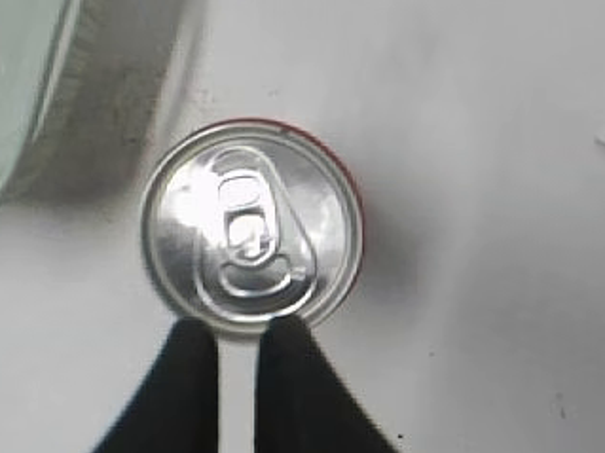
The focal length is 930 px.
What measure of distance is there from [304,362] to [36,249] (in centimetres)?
27.9

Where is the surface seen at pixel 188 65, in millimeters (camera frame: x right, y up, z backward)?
(-44, 62, -354)

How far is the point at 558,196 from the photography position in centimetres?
35.7

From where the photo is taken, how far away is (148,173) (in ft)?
1.178

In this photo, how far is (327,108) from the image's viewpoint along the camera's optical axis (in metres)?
0.355

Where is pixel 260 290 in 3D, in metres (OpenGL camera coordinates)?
(-0.010, -0.015, -0.219)

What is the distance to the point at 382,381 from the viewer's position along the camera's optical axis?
366 mm

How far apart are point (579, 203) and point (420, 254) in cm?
6.2

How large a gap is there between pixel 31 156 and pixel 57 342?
0.107 metres

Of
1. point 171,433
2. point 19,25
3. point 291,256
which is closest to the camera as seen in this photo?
point 171,433

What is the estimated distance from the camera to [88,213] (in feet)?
1.185

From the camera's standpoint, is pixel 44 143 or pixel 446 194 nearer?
pixel 44 143

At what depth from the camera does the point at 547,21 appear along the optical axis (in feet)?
1.150

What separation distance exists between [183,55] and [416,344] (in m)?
0.143

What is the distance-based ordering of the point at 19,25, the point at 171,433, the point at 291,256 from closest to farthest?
the point at 171,433 < the point at 291,256 < the point at 19,25

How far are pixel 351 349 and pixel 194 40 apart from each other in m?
0.134

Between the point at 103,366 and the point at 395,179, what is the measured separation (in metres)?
0.137

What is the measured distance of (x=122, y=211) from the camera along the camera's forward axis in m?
0.361

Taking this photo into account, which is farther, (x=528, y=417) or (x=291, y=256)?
(x=528, y=417)

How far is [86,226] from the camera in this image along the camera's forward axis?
1.187 feet

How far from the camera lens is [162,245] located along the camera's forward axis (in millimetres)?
221

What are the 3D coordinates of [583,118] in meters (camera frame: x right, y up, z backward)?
(0.104, 0.040, -0.354)

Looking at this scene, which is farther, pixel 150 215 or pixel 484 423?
pixel 484 423
